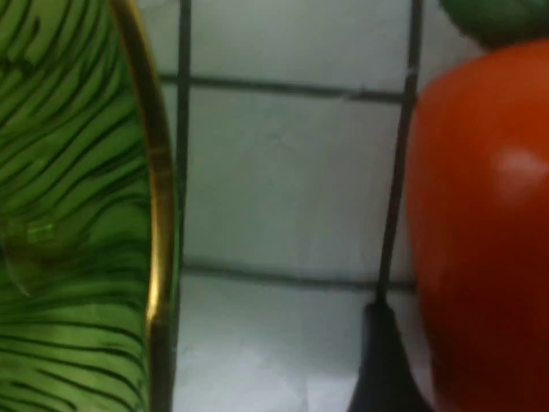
Need depth of the spot at (346, 102) from the camera. Give it in mm. Tell me briefly.
About 121 mm.

Give the depth of the spot at (239, 381) relative to the camera. Give it in mm. Answer in a sentence.
The depth is 128 mm.

Give me the depth of the spot at (363, 149). Give it in mm. Tell me briefly.
122 mm, roughly.

Guess how far the spot at (271, 66) is from the lens. Give it in mm. Answer in a sentence.
The spot at (271, 66) sits about 120 mm away.

Tell me how far it is between the spot at (239, 381) and the spot at (354, 329). Give it in mm. Tell me briefly.
About 32 mm apart.

